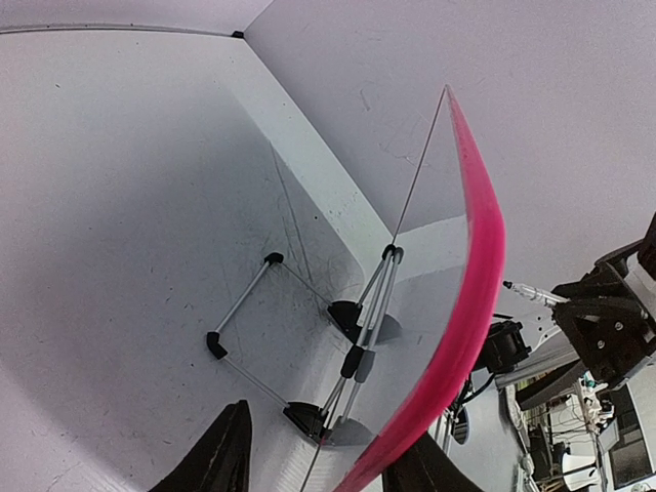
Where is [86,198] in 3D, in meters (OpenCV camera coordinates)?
(-0.205, -0.036, 0.260)

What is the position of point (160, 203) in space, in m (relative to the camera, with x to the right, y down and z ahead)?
(-0.159, -0.036, 0.323)

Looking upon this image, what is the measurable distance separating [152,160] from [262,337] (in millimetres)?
221

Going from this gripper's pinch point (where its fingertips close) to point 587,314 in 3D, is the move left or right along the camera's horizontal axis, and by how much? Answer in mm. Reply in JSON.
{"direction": "right", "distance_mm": 193}

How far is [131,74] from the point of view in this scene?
0.367m

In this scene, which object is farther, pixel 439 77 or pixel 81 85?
pixel 439 77

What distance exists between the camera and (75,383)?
0.618 ft

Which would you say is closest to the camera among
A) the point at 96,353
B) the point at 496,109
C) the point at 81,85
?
the point at 96,353

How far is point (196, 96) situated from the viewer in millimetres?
448

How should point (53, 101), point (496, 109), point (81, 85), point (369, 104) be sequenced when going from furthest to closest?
point (369, 104), point (496, 109), point (81, 85), point (53, 101)

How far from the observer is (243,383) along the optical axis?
0.297 meters

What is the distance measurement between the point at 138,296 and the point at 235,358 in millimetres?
105

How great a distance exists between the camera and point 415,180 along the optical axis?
688 mm

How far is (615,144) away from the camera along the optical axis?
0.492 metres

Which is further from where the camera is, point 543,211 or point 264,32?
point 264,32

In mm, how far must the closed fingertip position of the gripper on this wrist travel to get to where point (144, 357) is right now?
205

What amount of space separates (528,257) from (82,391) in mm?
763

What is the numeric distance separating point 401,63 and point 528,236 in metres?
0.433

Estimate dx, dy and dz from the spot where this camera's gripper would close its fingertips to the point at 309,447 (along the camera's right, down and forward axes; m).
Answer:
(-0.011, 0.159, 0.217)

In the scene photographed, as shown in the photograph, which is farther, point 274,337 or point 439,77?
point 439,77

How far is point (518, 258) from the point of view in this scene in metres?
0.658

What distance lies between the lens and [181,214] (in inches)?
13.33

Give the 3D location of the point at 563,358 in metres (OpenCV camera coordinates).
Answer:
(0.611, 0.297, 0.693)

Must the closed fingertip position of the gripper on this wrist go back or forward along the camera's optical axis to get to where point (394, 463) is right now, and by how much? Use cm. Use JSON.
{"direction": "back", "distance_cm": 1.8}

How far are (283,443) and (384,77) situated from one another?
636 millimetres

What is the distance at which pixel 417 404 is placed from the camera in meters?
0.069

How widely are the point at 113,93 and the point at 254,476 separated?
1.391 feet
